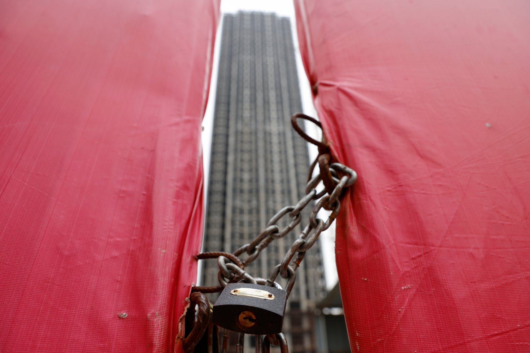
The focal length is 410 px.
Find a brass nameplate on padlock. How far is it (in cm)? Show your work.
Position in the image: (253, 293)
Edges: (230, 290), (275, 297)
Apparent span = sqrt((275 - 230)^2 + (297 - 290)^2) = 46 px
Actual span ≈ 3.4 cm
Depth = focal length * actual span / apparent span = 410 * 3.4 / 46 = 30.3 cm
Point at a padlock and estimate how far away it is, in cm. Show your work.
Position in the image: (250, 308)
Edges: (213, 307), (284, 309)
Apparent span = sqrt((284 - 213)^2 + (309 - 307)^2) = 71 px
Actual span ≈ 5.2 cm
Depth = focal length * actual span / apparent span = 410 * 5.2 / 71 = 30.0 cm
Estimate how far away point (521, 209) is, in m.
0.361
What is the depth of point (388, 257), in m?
0.346
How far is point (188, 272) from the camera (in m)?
0.360
